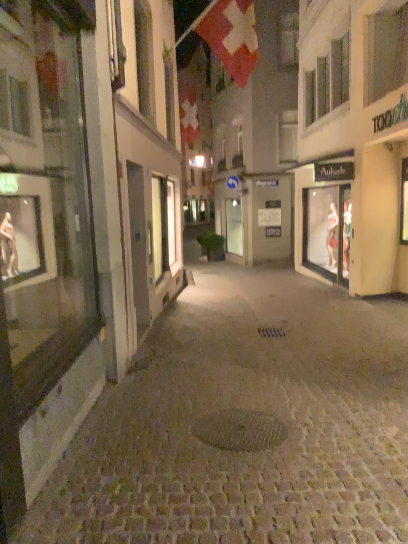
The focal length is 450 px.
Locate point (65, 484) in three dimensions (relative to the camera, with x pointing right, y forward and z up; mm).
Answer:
(-795, 2631, -1265)

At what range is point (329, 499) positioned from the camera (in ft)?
8.16

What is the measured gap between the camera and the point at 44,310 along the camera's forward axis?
165 inches

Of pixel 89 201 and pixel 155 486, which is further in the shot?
pixel 89 201

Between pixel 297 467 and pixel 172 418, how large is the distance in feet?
3.59

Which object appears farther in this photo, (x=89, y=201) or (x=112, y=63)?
(x=112, y=63)

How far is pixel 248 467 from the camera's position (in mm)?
2826

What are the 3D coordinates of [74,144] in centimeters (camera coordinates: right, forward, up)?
(-113, 397, 106)

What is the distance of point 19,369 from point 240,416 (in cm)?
172

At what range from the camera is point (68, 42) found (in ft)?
12.7

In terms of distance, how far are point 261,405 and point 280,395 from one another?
30 cm

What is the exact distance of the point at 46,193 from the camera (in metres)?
3.52

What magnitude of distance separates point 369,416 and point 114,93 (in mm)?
3761

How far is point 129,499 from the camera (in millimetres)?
2484

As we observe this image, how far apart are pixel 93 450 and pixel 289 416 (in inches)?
59.5

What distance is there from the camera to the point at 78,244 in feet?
13.5

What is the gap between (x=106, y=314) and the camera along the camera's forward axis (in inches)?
174

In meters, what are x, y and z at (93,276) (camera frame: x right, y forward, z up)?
(-1.03, 4.28, -0.10)

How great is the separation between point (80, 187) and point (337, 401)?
9.56ft

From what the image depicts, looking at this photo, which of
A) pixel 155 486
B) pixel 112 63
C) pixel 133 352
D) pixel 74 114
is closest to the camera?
pixel 155 486

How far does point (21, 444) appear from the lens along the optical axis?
8.40 feet

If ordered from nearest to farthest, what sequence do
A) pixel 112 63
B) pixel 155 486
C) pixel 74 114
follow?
pixel 155 486 < pixel 74 114 < pixel 112 63
